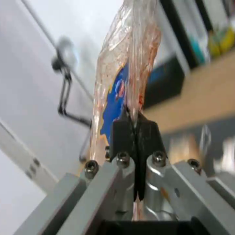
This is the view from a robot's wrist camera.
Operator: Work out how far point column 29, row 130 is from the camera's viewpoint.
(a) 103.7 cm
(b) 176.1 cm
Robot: a
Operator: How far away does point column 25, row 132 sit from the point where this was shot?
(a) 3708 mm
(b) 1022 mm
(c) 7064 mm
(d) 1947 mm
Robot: b
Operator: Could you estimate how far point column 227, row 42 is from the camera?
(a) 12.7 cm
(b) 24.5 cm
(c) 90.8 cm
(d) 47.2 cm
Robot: c
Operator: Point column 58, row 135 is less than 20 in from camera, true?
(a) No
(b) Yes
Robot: a
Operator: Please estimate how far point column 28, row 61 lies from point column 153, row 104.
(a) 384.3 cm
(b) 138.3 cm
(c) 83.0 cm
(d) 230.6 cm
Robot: c
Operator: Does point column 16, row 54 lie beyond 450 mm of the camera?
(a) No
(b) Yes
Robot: b
